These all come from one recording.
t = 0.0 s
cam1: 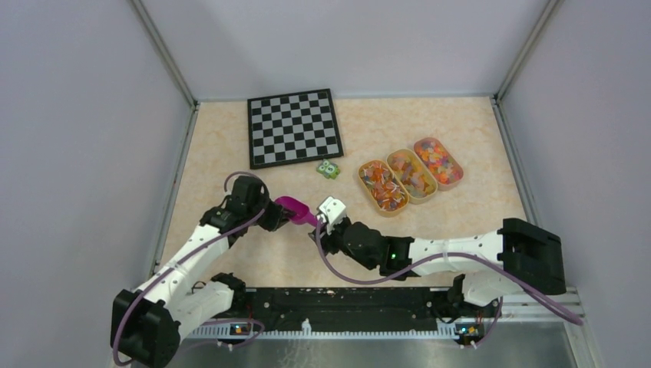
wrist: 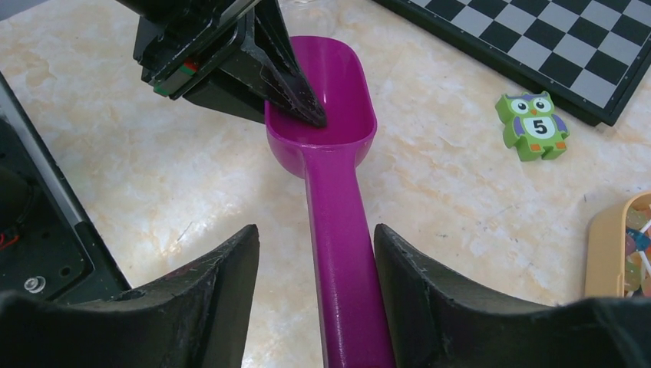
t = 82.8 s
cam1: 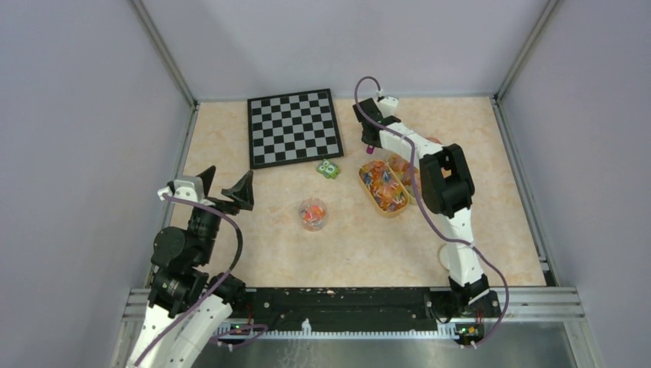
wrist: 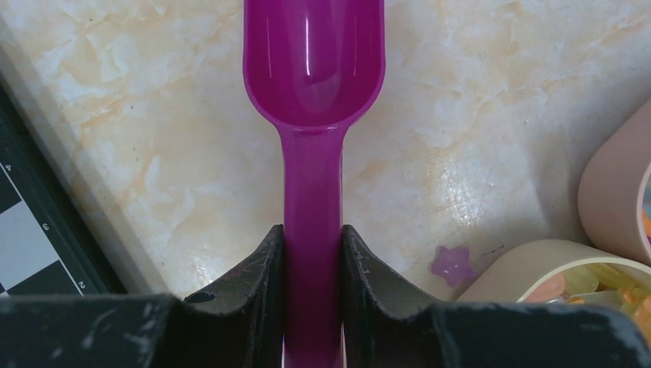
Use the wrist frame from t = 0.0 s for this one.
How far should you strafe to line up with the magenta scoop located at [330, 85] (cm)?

The lateral move that lines the hand up with the magenta scoop located at [330, 85] is 0.7 cm to the right.

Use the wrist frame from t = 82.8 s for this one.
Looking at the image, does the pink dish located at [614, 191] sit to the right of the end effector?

yes

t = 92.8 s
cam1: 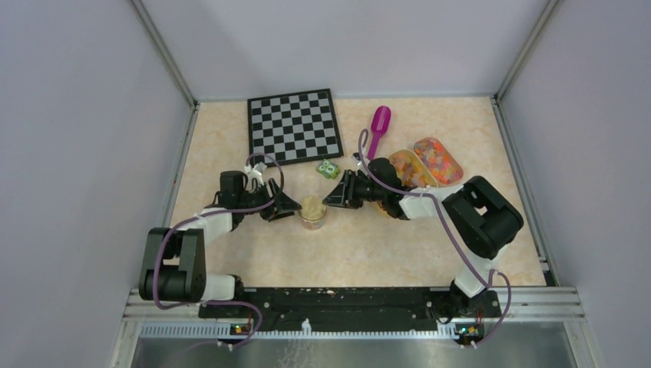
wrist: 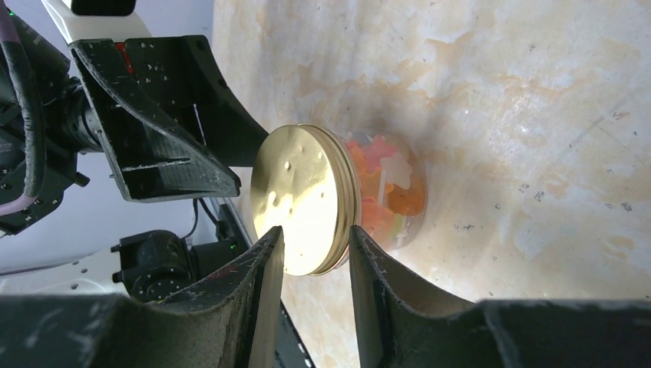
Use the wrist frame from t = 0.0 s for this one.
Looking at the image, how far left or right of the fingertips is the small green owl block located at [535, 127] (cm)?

I need to move sideways to line up with the small green owl block located at [535, 127], and the move is 20.7 cm to the right.

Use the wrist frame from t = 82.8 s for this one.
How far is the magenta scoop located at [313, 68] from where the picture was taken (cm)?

The depth at the magenta scoop located at [313, 68] is 14.1 cm.

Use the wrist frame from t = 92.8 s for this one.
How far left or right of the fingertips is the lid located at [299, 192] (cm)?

The sideways correction needed to align the end effector with the lid located at [299, 192] is 0.9 cm to the left.

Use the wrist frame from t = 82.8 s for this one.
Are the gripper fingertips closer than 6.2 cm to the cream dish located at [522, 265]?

no

